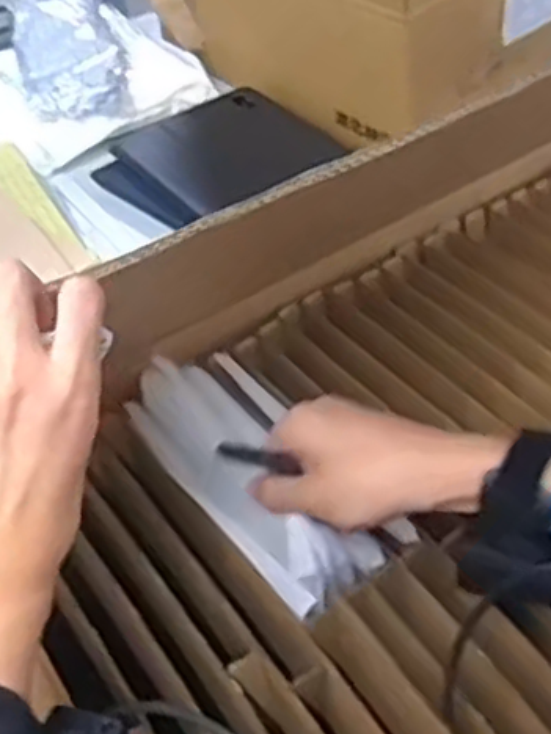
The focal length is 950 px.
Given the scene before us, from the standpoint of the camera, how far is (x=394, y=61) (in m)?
0.811

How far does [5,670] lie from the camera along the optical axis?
367mm

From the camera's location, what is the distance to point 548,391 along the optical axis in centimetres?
63.4

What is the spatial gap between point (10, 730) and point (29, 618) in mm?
47

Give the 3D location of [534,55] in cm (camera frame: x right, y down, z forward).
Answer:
(24.7, -29.7, 88.7)

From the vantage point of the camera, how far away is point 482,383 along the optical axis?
2.117 ft

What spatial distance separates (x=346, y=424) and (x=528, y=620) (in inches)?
5.61

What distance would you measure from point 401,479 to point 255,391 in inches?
7.53

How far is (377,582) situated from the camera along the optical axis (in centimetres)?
54.2

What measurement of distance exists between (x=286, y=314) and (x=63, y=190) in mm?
305

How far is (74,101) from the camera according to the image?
0.922 m

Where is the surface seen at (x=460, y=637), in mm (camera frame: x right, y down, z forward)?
(97, 141, 516)

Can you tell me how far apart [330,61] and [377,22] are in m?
0.075

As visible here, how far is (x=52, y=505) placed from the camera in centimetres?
38.7

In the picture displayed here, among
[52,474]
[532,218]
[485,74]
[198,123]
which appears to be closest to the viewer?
[52,474]

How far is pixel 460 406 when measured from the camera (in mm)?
633

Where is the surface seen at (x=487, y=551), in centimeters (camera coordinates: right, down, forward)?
(10.9, 9.4, 50.4)

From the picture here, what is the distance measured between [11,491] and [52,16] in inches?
30.09

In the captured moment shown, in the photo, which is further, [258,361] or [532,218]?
[532,218]

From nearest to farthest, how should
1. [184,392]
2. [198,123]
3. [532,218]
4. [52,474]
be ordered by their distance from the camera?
[52,474], [184,392], [532,218], [198,123]

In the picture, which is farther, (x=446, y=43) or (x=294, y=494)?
(x=446, y=43)

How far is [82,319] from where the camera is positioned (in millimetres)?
388

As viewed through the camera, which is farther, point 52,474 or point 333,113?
point 333,113
